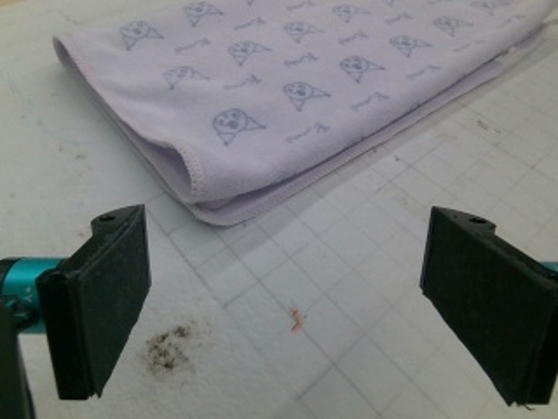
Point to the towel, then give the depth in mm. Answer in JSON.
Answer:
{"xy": [299, 89], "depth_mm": 249}

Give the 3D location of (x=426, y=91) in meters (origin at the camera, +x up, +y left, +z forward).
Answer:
(0.078, -0.096, 0.256)

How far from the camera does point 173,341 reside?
15.3 cm

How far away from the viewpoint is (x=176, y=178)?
0.187 m

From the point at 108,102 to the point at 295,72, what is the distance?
4.88 inches

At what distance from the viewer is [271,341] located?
0.518 feet

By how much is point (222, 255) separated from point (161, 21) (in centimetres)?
20.0

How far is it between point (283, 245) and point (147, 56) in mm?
169

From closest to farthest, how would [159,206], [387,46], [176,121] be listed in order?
[159,206] < [176,121] < [387,46]

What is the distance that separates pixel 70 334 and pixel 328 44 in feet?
0.907

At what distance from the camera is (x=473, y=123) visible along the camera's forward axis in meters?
0.257

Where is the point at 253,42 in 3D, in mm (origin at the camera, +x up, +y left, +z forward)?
(124, 19, 280)

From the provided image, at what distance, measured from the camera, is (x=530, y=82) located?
0.298 meters

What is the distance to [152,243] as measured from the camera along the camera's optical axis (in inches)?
7.07

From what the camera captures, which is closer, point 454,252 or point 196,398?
point 454,252

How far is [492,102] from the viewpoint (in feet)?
0.904

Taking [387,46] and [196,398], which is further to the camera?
[387,46]

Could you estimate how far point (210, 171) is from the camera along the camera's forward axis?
0.172 meters
